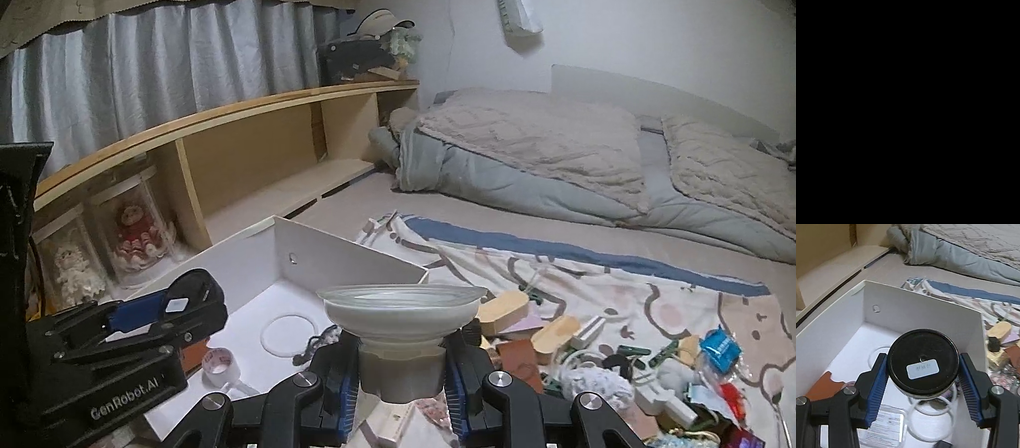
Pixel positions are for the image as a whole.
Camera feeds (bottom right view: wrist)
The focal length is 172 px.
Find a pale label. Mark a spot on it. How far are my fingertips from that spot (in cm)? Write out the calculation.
Where the fingertips would meet: pixel (921, 358), depth ≈ 13.1 cm
Pale label: pixel (923, 364), depth ≈ 10.4 cm
Ahead = object depth − fingertip depth = 10.4 − 13.1 = -2.7 cm
Right of the fingertips ≈ 0.1 cm
Down from the fingertips ≈ -0.3 cm
Distance = √(ahead² + right² + down²) = √((-2.7)² + 0.1² + (-0.3)²) = 2.7 cm
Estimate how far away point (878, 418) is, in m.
0.226
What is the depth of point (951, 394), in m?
0.278
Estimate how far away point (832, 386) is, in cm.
24.3
